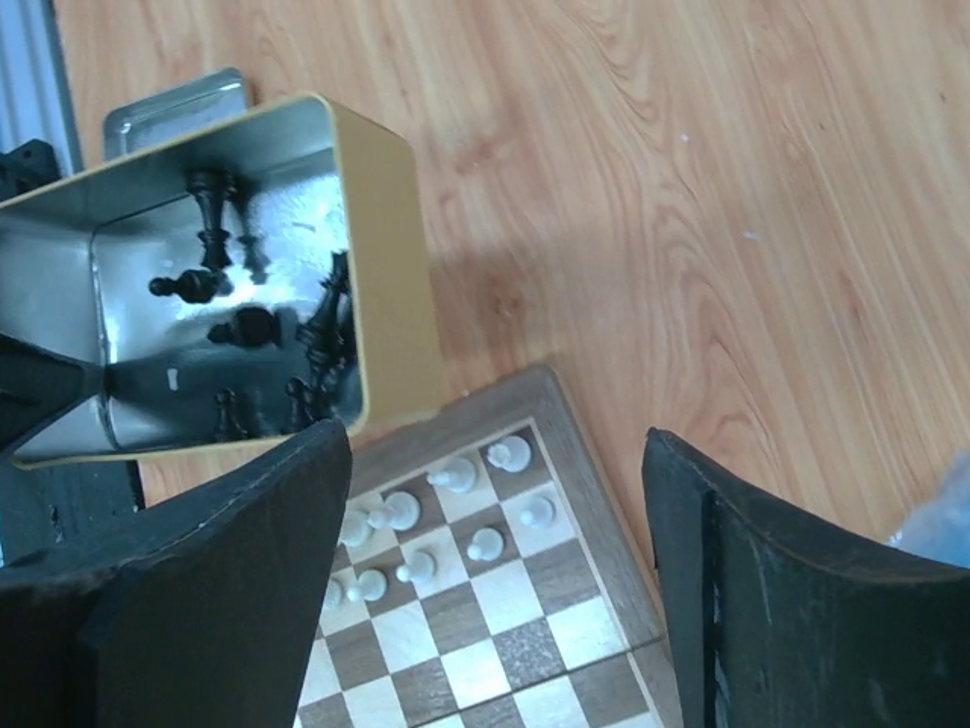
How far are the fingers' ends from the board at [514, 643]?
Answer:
213 millimetres
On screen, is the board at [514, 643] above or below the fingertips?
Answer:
Below
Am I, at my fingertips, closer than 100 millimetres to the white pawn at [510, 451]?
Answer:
Nope
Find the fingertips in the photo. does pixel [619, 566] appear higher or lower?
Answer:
Lower
